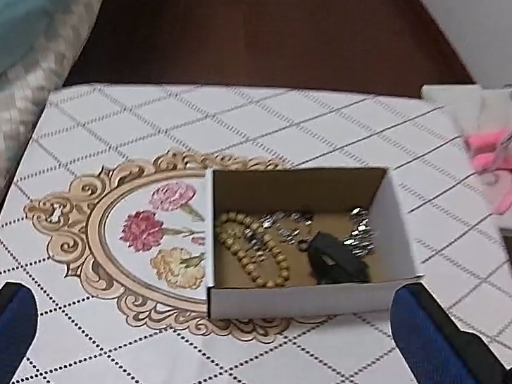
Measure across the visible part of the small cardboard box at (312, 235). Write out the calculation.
True size ~ 13.8 cm
Endpoints: (312, 168), (314, 316)
Size in the image = sqrt((314 - 312)**2 + (316 - 168)**2) = 148 px
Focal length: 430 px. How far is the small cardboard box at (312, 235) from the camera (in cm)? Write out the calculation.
Distance from the camera = focal length * true size / size in the image = 430 * 13.8 / 148 = 40.1 cm
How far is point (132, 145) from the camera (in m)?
0.514
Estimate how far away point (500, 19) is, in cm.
101.5
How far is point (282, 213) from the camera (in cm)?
44.5
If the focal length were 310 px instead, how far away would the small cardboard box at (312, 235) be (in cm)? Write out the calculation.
Distance from the camera = focal length * true size / size in the image = 310 * 13.8 / 148 = 28.9 cm
